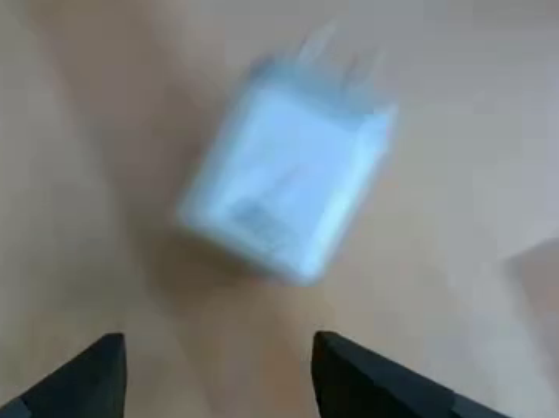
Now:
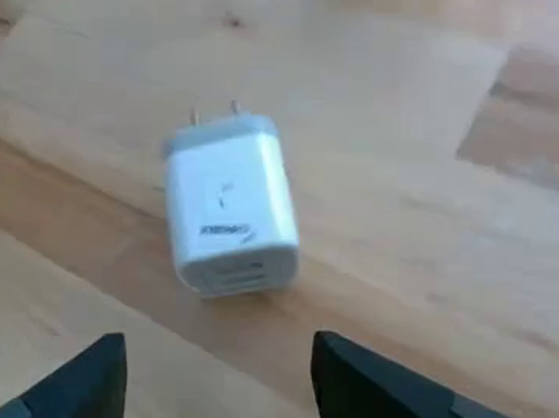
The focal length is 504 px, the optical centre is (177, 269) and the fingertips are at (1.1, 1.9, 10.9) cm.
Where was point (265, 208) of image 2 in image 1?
[309, 228]
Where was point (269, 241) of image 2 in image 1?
[290, 263]
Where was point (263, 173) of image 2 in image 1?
[333, 188]
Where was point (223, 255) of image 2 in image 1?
[240, 246]
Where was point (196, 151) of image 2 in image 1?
[289, 103]
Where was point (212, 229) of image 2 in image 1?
[247, 210]
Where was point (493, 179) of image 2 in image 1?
[505, 312]
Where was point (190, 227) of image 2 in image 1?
[225, 183]
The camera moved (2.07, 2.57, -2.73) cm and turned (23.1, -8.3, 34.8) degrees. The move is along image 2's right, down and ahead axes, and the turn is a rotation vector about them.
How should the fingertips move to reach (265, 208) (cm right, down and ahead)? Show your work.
Match in image 1: (309, 228)
Lens distortion: small
With the camera's turn undone = (309, 228) rotated by (-23.1, 8.3, -34.8) degrees = (401, 329)
Parallax in x = 401 - 265 = 136 px
Pixels from centre = 401 - 177 = 224 px
Depth = (focal length * move right - pixels from centre * move ahead) / parallax = (504 * 2.07 - 224 * (-2.73)) / 136 = (1043.28 - (-611.52)) / 136 = 1654.8 / 136 = 12.2 cm
Right of the camera = (x - centre x) * depth / focal length = (265 - 177) * 12.2 / 504 = 2.1 cm
Down from the camera = (y - centre y) * depth / focal length = (208 - 269) * 12.2 / 504 = -1.5 cm
Offset = (right, down, depth) - fingertips = (2.1, -1.5, 12.2) - (1.1, 1.9, 10.9) = (1.0, -3.4, 1.3) cm
If I closed now, would that point be between the fingertips? no
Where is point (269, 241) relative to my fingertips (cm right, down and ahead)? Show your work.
Match in image 1: (290, 263)
Lens distortion: small
With the camera's turn undone = (290, 263) rotated by (-23.1, 8.3, -34.8) degrees = (411, 372)
Parallax in x = 411 - 269 = 142 px
Pixels from centre = 411 - 177 = 234 px
Depth = (focal length * move right - pixels from centre * move ahead) / parallax = (504 * 2.07 - 234 * (-2.73)) / 142 = (1043.28 - (-638.82)) / 142 = 1682.1 / 142 = 11.8 cm
Right of the camera = (x - centre x) * depth / focal length = (269 - 177) * 11.8 / 504 = 2.2 cm
Down from the camera = (y - centre y) * depth / focal length = (241 - 269) * 11.8 / 504 = -0.7 cm
Offset = (right, down, depth) - fingertips = (2.2, -0.7, 11.8) - (1.1, 1.9, 10.9) = (1.1, -2.6, 0.9) cm
If I closed now, would that point be between the fingertips? no
